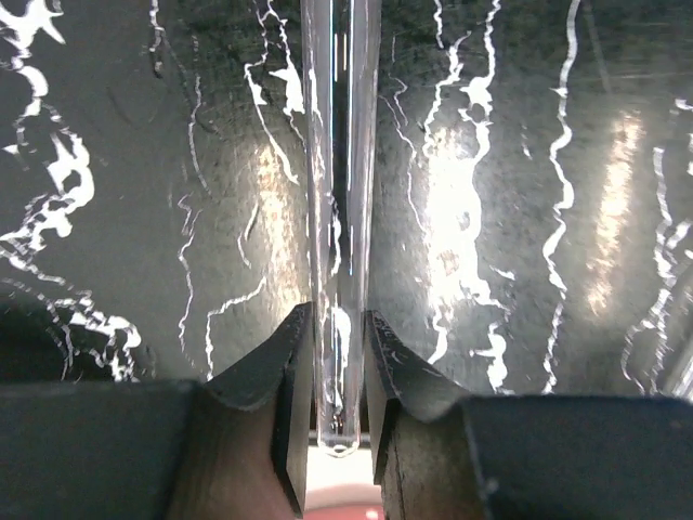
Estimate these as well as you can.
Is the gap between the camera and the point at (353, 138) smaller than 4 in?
no
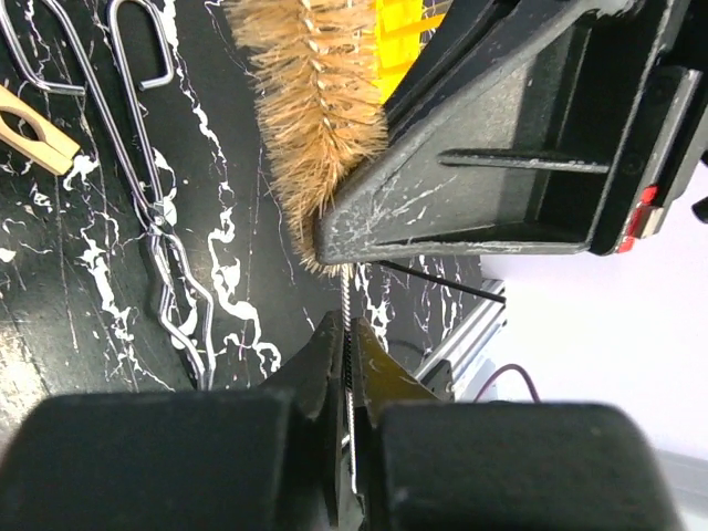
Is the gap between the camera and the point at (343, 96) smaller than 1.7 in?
no
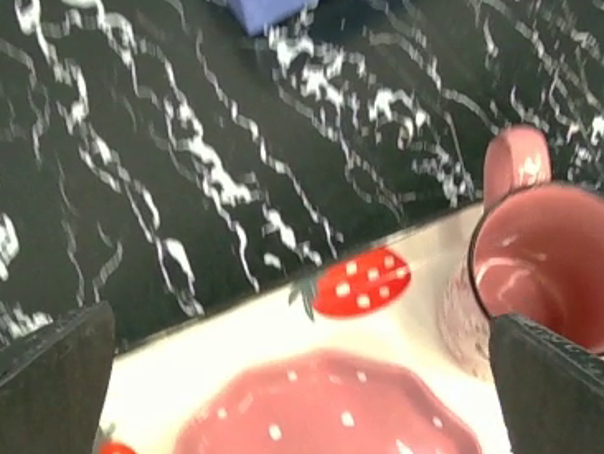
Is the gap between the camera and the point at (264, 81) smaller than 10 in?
no
